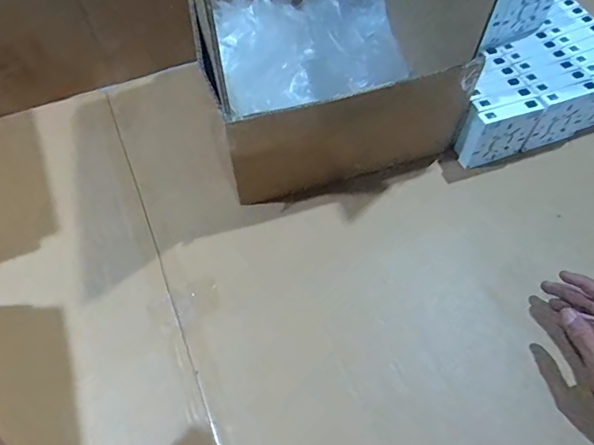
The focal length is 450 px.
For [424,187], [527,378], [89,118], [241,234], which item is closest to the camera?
[527,378]

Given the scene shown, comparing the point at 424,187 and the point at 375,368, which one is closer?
the point at 375,368

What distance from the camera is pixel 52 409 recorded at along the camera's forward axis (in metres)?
0.497

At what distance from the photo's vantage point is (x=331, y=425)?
45.7cm

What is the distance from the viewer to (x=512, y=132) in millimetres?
603

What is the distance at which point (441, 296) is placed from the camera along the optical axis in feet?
1.720

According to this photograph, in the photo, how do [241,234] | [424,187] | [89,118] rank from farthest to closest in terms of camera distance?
1. [89,118]
2. [424,187]
3. [241,234]

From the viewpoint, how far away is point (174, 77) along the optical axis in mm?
694

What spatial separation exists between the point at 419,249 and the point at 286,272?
174mm

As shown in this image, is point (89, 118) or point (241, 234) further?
point (89, 118)

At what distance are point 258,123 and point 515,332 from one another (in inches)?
14.37

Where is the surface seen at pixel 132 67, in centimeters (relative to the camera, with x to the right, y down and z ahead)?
(-24.5, -23.1, 67.2)

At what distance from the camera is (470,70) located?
52.4 centimetres

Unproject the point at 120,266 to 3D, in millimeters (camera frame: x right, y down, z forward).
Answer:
(-211, 53, 540)

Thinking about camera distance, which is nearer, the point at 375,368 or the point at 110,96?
the point at 375,368

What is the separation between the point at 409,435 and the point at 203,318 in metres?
0.247

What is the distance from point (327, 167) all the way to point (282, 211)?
0.082 m

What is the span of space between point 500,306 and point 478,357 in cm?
6.8

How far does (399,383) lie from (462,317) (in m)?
0.110

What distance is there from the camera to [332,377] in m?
0.475

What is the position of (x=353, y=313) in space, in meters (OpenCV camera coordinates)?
(0.064, 0.103, 0.510)

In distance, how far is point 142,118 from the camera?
0.664 m

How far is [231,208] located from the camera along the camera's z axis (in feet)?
1.920
